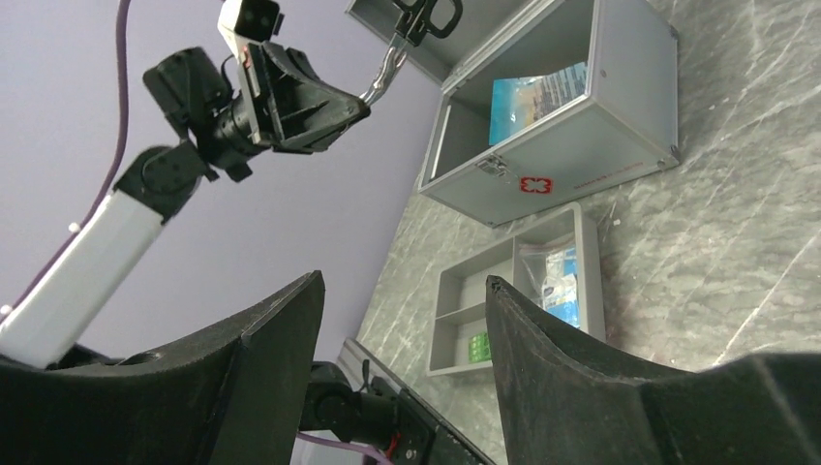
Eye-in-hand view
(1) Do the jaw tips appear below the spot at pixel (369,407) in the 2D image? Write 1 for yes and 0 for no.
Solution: 0.
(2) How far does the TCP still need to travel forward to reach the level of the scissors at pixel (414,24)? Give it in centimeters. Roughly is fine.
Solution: Roughly 24 centimeters ahead of the tips.
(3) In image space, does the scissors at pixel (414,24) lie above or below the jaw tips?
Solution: In the picture, the scissors at pixel (414,24) is above the jaw tips.
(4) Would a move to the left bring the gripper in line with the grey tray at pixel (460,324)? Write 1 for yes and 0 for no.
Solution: 0
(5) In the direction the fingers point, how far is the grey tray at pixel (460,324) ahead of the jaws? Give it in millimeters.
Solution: Approximately 174 millimeters.
